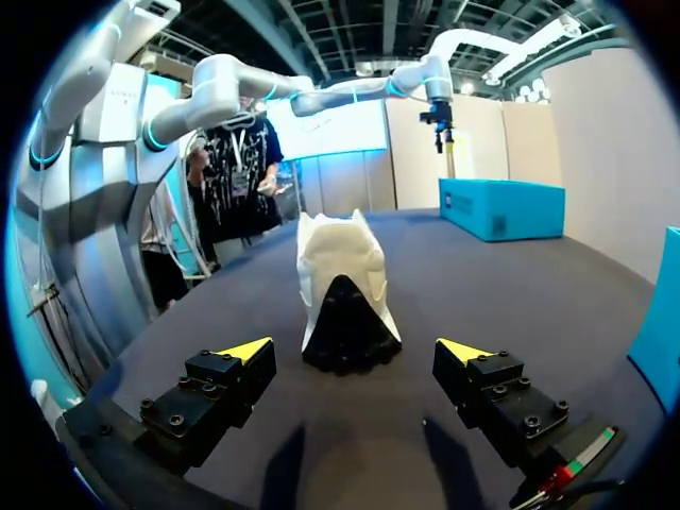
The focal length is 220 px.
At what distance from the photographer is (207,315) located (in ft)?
0.922

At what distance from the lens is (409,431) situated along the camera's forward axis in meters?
0.116

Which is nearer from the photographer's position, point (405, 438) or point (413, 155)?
point (405, 438)

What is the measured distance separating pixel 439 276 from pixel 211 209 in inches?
41.99

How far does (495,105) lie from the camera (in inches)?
68.06

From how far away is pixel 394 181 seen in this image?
1.967 metres

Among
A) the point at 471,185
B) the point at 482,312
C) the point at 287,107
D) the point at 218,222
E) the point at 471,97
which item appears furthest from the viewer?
the point at 471,97

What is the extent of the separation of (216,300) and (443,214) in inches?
28.80

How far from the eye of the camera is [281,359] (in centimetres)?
19.7

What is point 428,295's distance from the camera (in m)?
0.283

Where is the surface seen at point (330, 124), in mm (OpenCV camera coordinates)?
(-209, -1187, 1677)

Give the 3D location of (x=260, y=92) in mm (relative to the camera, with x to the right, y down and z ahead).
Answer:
(-282, -505, 485)

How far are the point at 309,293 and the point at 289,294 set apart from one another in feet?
0.552

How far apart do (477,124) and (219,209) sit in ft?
8.302

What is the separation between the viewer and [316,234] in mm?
167

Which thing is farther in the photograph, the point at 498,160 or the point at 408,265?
the point at 498,160

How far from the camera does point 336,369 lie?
18.3cm

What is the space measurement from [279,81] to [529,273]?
0.824 m

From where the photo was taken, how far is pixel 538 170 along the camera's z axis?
1552mm

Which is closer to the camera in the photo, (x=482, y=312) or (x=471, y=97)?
(x=482, y=312)

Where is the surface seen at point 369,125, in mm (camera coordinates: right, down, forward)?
(123, -1177, 1686)

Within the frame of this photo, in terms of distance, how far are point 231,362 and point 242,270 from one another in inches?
16.80

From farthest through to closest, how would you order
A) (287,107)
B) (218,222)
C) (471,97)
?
(471,97)
(287,107)
(218,222)
